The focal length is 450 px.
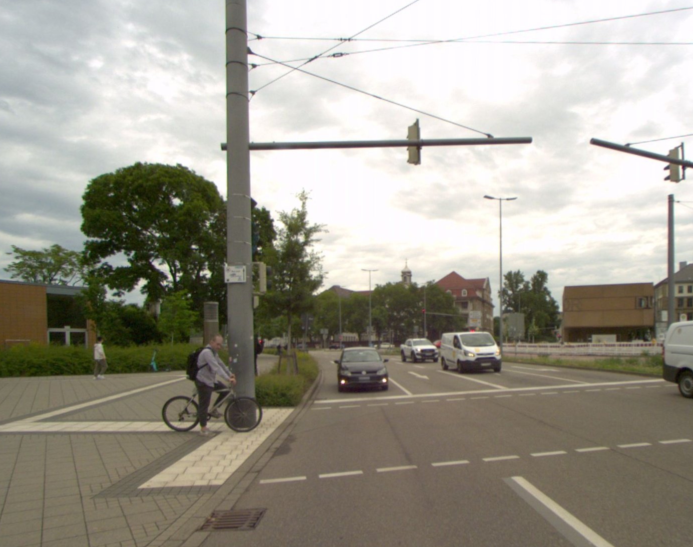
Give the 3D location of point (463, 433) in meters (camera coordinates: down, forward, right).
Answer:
(2.91, 7.76, 2.17)

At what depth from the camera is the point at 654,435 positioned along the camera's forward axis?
22.2 ft

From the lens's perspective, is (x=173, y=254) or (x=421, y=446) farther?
(x=173, y=254)

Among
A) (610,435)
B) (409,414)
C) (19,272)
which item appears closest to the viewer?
(610,435)

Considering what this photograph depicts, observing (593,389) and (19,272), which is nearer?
(593,389)

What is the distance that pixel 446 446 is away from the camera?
684cm

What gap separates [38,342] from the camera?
28795mm

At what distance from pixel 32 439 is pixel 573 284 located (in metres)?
52.2

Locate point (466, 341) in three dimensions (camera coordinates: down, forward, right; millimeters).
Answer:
(3440, 22124, 6170)

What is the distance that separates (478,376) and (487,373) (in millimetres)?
1481

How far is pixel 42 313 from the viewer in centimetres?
2918

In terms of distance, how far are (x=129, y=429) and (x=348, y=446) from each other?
4.43m

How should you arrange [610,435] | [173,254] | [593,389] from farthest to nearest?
[173,254] > [593,389] > [610,435]

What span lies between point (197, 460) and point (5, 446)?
3.31 metres

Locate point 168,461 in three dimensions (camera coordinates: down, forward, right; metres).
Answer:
(2.75, 6.54, -2.54)

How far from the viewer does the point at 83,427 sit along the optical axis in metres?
9.08

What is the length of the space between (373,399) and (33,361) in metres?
17.2

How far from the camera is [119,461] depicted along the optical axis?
6.52m

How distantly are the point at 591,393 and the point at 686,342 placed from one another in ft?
10.1

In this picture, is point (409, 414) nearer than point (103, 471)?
No

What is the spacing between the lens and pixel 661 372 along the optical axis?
10.6 metres

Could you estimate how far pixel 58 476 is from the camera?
5836 millimetres

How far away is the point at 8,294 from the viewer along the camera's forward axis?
28440 mm
